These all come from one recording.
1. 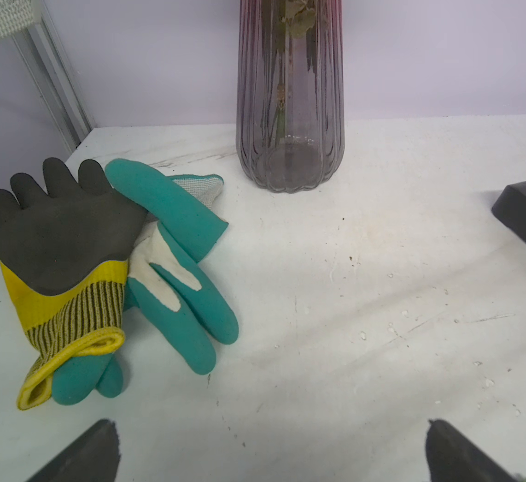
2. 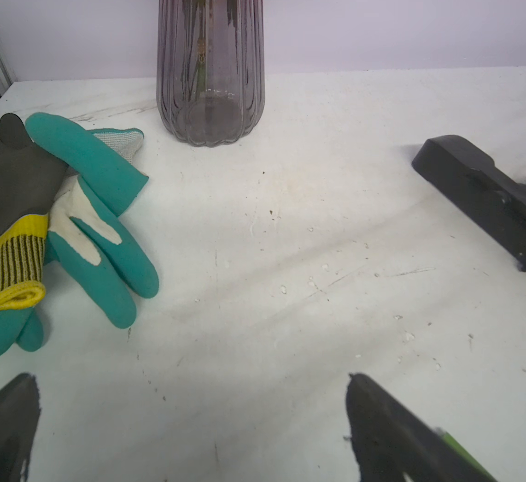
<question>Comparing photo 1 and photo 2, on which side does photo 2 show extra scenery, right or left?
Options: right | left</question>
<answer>right</answer>
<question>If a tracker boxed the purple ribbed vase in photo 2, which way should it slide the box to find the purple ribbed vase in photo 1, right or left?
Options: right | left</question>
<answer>right</answer>
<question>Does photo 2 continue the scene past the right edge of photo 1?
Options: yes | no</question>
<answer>yes</answer>
